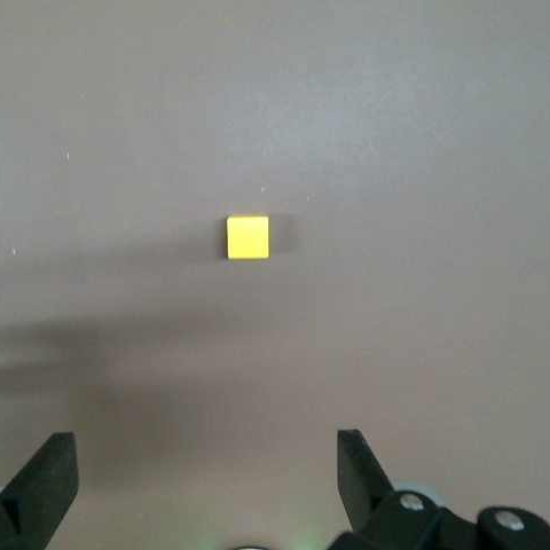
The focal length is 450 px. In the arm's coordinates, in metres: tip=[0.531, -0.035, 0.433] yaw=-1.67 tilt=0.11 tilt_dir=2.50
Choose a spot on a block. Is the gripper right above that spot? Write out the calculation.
Block: pixel (248, 237)
Spot straight below the gripper: (243, 253)
Gap right in the picture: about 0.007 m
Gap up in the picture: about 0.026 m
Picture right, in the arm's axes = (cos(yaw), sin(yaw)) = (cos(-1.67), sin(-1.67)) = (-0.099, -0.995)
Picture up, in the arm's axes = (-sin(yaw), cos(yaw)) = (0.995, -0.099)
Move = gap right * picture right + gap up * picture up = 0.007 * (-0.099, -0.995) + 0.026 * (0.995, -0.099) = (0.025, -0.010) m
New position = tip + move = (0.531, -0.035) + (0.025, -0.010) = (0.556, -0.045) m
Distance to move = sqrt(0.025^2 + (-0.010)^2) = 0.027 m
Lined up (within 0.02 m)? 0.027 >= 0.02, so no
